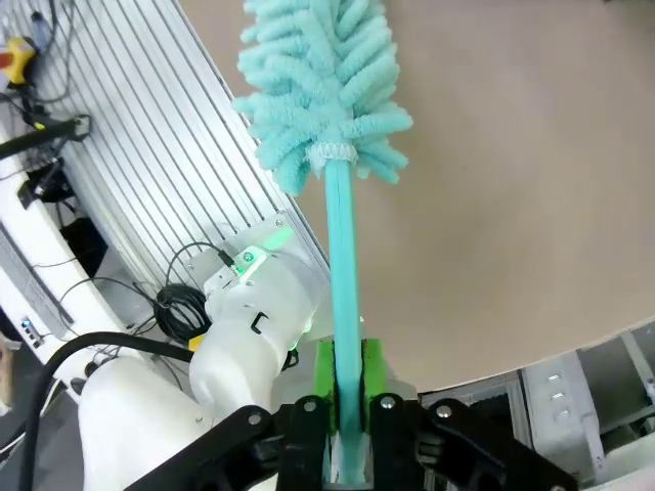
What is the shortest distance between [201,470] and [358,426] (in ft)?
0.20

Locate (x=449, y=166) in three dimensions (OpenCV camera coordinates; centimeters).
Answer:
(12.3, -8.8, 34.5)

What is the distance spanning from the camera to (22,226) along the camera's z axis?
1.998ft

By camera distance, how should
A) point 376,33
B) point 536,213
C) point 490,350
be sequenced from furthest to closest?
point 490,350
point 536,213
point 376,33

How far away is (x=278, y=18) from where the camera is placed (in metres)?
0.12

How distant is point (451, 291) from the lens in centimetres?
41.1

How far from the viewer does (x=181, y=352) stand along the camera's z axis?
18.93 inches

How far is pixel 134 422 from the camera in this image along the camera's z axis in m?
0.29

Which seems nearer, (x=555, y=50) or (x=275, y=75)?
(x=275, y=75)

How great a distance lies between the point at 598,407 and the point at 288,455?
213.7cm

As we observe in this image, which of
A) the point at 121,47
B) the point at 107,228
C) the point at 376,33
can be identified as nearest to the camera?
the point at 376,33

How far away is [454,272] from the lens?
0.40 metres

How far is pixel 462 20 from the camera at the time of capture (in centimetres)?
27.4

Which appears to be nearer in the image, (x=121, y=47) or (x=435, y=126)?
(x=435, y=126)

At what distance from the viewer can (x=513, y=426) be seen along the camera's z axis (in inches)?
48.79

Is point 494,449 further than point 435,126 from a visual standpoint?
No

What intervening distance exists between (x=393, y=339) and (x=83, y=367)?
32.60 inches

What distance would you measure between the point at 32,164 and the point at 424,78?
28.88 inches

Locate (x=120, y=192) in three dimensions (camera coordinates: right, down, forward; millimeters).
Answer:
(-398, -120, 631)

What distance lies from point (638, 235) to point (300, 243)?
483 millimetres

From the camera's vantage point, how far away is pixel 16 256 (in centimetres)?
65.3

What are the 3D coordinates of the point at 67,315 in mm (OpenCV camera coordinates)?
(-599, 140, 698)

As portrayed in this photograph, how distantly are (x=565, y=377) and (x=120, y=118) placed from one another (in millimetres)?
1724
